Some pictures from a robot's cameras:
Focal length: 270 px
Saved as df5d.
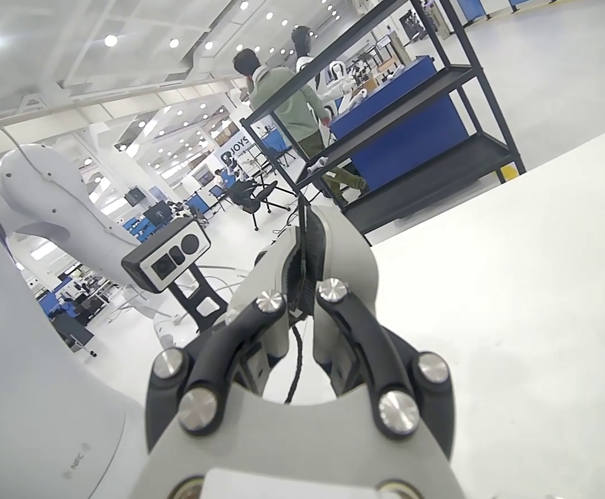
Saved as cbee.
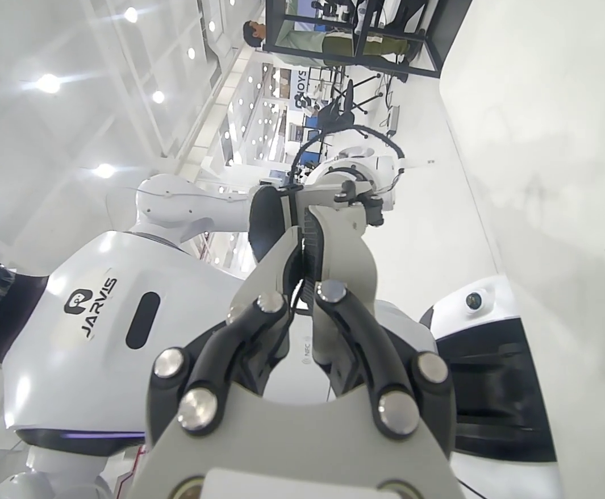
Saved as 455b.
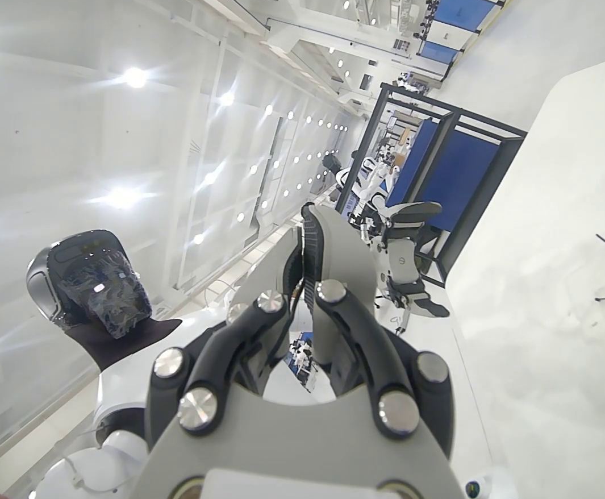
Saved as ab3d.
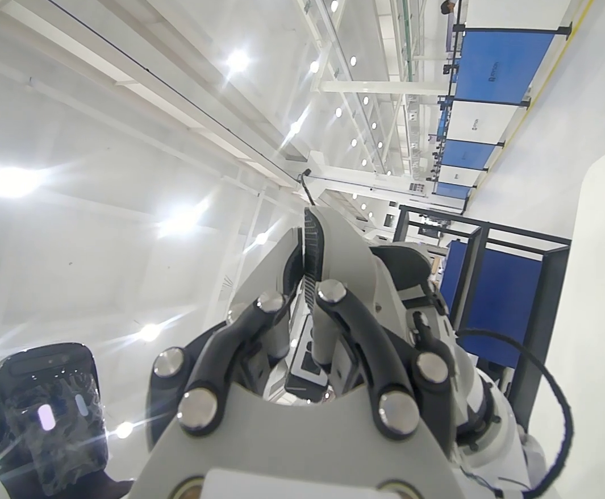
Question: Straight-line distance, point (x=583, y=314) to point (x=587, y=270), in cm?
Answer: roughly 8.4 cm

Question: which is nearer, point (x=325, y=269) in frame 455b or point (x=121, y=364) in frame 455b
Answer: point (x=325, y=269) in frame 455b

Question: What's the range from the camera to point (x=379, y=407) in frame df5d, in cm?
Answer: roughly 6.3 cm

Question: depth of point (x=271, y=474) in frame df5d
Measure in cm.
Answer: roughly 5.4 cm

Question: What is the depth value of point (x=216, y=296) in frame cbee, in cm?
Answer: roughly 40.0 cm

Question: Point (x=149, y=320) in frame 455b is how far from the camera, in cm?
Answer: roughly 55.7 cm

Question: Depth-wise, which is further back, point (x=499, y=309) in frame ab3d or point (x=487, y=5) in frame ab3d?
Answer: point (x=487, y=5) in frame ab3d

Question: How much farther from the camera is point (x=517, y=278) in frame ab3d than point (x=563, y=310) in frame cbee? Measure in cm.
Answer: 121.3 cm

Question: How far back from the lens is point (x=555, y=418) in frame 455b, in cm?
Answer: roughly 33.3 cm

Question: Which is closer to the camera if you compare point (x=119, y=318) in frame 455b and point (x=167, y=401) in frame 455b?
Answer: point (x=167, y=401) in frame 455b

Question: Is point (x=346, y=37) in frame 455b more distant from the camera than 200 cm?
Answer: yes

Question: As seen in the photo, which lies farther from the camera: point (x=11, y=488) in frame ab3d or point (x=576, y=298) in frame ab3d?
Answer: point (x=576, y=298) in frame ab3d

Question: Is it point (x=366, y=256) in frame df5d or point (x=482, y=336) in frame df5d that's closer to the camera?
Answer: point (x=366, y=256) in frame df5d

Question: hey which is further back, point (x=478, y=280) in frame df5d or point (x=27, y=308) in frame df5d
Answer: point (x=478, y=280) in frame df5d

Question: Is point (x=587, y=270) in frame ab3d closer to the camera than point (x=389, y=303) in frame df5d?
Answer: no

